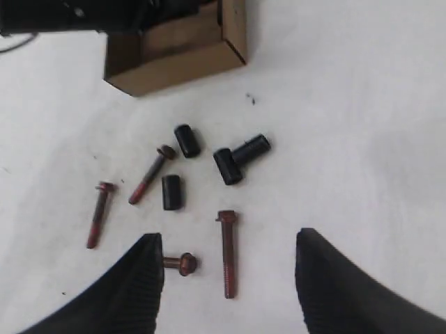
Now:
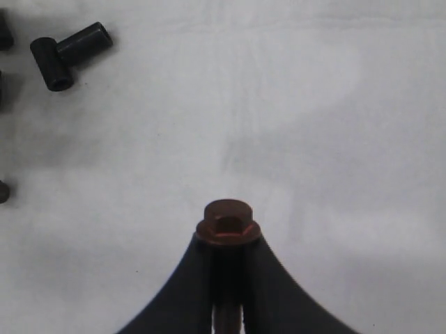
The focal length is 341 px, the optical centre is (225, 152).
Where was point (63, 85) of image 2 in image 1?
[235, 181]
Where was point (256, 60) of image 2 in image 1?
[395, 153]
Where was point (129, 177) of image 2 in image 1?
[287, 255]
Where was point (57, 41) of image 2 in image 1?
[231, 150]
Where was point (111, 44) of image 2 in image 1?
[270, 148]
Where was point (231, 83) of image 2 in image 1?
[372, 173]
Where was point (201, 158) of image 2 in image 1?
[350, 240]
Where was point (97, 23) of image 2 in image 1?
[261, 135]
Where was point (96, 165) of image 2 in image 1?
[260, 243]
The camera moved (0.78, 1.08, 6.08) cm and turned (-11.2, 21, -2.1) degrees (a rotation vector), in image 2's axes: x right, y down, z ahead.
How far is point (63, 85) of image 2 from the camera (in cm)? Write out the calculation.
Match in image 1: (235, 181)
Lens distortion: small
Corrected for the turn = (235, 181) rotated by (11.2, -21, 2.1) degrees = (105, 111)
Shift in x = 105 - 63 = 42 px
Pixels from centre = 105 - 225 = -120 px
Depth = (focal length × move right - pixels from centre × move ahead) / shift = (341 × 0.78 - (-120) × 6.08) / 42 = (265.98 - (-729.6)) / 42 = 995.58 / 42 = 23.7 cm
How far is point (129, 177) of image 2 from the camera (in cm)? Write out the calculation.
Match in image 1: (287, 255)
Lens distortion: small
Corrected for the turn = (287, 255) rotated by (11.2, -21, 2.1) degrees = (158, 185)
Shift in x = 158 - 129 = 29 px
Pixels from centre = 158 - 225 = -67 px
Depth = (focal length × move right - pixels from centre × move ahead) / shift = (341 × 0.78 - (-67) × 6.08) / 29 = (265.98 - (-407.36)) / 29 = 673.34 / 29 = 23.2 cm
